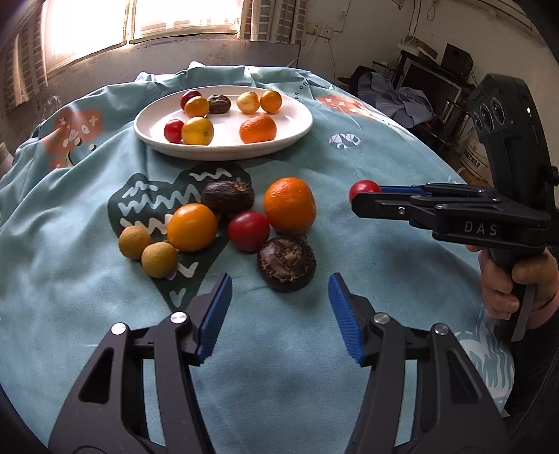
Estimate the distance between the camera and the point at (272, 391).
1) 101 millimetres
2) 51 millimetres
1) 101 millimetres
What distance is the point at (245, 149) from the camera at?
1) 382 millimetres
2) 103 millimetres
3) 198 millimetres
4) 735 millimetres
3) 198 millimetres
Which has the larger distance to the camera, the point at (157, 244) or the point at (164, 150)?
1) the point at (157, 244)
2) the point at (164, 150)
2) the point at (164, 150)
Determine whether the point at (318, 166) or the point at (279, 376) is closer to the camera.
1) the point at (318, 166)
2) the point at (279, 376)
2) the point at (279, 376)
